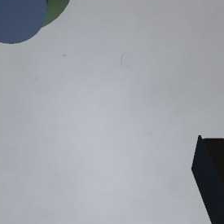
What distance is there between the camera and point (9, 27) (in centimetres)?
16.7

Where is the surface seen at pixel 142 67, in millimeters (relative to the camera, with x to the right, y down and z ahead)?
(23, -35, 345)

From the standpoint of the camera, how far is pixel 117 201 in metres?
0.419

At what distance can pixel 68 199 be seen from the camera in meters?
0.412

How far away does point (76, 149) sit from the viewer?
38.1cm

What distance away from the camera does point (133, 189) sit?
41.2 cm

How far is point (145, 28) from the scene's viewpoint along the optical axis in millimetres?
327

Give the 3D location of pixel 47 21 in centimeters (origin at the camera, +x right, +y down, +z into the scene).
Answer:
(-3.1, -4.4, 20.6)

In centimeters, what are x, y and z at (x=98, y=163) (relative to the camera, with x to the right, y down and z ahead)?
(-1.2, 4.6, 39.2)

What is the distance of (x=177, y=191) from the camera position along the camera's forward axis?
1.375ft

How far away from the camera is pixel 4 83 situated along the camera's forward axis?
0.339 metres

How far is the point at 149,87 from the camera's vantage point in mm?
355
